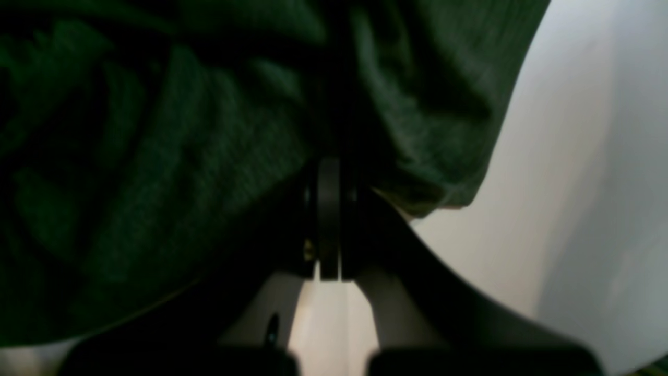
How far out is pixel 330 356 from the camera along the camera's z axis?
5.61 inches

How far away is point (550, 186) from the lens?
0.144 metres

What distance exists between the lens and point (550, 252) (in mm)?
150

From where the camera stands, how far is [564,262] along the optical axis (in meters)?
0.153

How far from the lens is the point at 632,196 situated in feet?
0.509

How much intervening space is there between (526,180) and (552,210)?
0.024 meters

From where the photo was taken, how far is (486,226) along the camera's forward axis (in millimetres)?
141

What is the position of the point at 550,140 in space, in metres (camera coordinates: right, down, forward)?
(0.107, -0.024, 0.140)

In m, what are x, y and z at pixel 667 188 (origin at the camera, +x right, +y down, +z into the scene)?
(0.190, 0.000, 0.160)

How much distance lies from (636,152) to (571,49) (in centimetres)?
6.9

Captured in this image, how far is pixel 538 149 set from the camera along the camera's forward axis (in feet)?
0.458

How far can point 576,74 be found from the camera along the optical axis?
13.9 centimetres

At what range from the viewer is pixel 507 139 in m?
0.136

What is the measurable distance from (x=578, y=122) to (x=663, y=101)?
0.197 feet

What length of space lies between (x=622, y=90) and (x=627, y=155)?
0.034m

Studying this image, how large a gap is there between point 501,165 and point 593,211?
0.207ft

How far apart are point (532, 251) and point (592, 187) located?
0.152 ft

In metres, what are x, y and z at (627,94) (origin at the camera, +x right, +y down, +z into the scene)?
(0.152, -0.049, 0.147)
